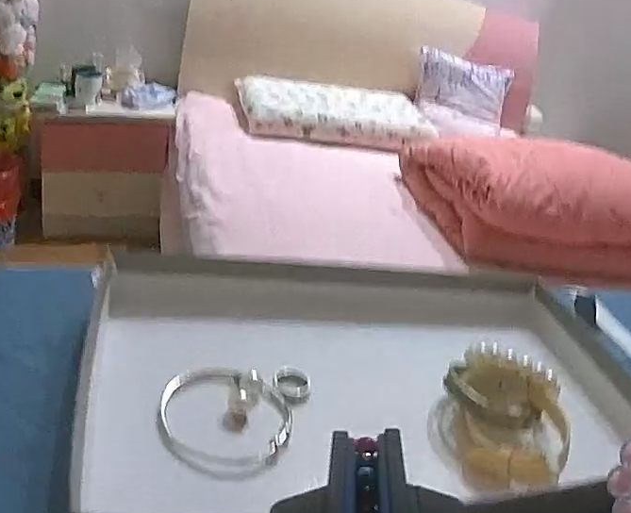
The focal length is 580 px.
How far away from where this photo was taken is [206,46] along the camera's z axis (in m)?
2.043

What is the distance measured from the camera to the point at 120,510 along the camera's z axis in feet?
0.748

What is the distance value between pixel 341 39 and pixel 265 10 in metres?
0.320

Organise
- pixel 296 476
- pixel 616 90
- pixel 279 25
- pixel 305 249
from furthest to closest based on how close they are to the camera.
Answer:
pixel 616 90
pixel 279 25
pixel 305 249
pixel 296 476

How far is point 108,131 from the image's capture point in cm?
181.6

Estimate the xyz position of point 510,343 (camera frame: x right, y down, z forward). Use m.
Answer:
(0.146, 0.064, 0.413)

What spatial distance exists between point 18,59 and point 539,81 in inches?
87.62

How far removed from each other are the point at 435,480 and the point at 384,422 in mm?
47

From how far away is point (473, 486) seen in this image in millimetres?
276

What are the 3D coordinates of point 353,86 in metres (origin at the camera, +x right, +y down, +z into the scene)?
(0.142, -0.682, 2.248)

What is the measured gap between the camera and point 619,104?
268.2 centimetres

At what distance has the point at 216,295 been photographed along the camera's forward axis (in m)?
0.381

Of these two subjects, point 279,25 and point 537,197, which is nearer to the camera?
point 537,197

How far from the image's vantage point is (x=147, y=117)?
1.827m

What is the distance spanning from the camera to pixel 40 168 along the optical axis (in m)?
1.937

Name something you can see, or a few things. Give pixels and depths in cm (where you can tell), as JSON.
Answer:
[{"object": "small ring", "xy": [292, 386]}, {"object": "yellow bangle", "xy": [504, 417]}, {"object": "bed", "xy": [292, 192], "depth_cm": 144.9}, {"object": "silver bangle", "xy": [226, 421]}, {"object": "shallow grey tray", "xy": [211, 493], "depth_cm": 24.8}, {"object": "folded coral quilt", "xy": [547, 210], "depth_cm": 124.1}]

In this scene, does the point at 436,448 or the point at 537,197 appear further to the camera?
the point at 537,197

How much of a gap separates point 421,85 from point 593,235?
118.0 cm
